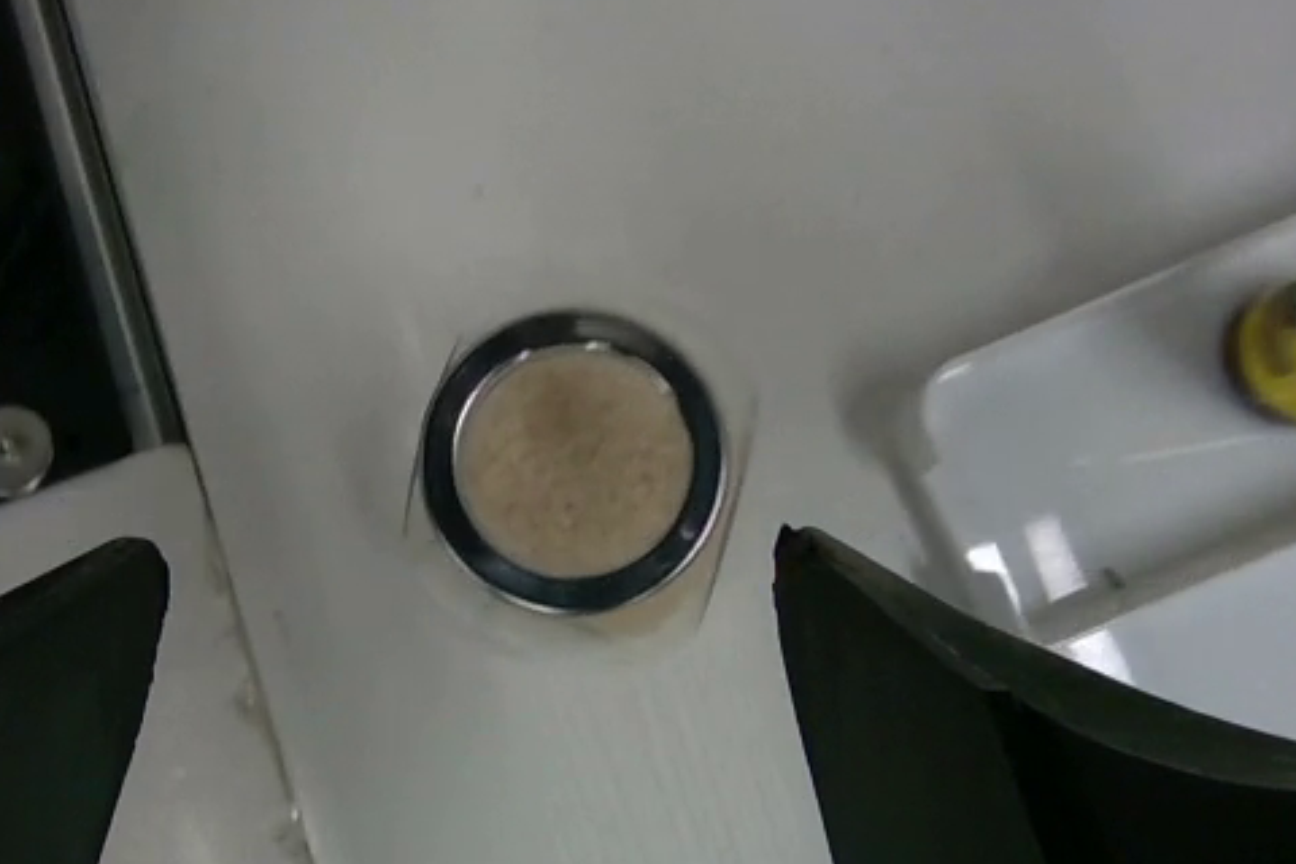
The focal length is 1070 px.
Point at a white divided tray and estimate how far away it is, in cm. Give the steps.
Location: (1102, 476)
Edge pixels: (1117, 296), (1232, 567)
Size in pixels = √((1232 - 1117)² + (567 - 296)²) = 294 px
Actual size ≈ 8.3 cm
Depth = focal length · actual size / size in pixels = 1070 · 8.3 / 294 = 30.2 cm
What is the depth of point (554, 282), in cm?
33.9
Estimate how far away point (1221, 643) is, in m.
0.30
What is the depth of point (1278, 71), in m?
0.32
